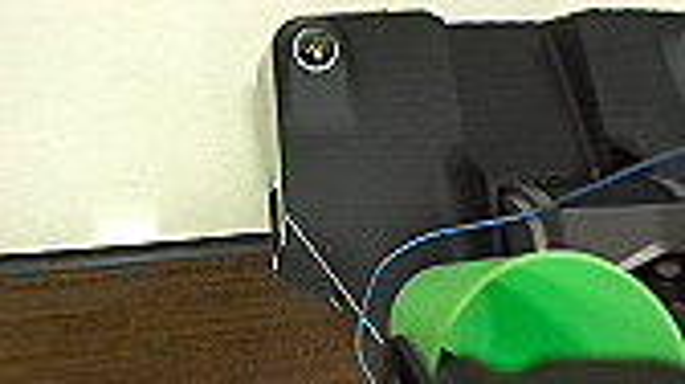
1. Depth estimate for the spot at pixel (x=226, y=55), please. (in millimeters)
729mm or so.
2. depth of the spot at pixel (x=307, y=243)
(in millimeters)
Its depth is about 399mm.
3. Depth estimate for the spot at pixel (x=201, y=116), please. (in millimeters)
719mm or so.
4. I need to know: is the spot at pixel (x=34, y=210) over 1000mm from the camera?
No
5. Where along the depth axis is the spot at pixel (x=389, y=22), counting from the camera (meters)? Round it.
Looks like 0.47m.
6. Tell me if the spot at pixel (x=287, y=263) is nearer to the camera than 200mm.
No
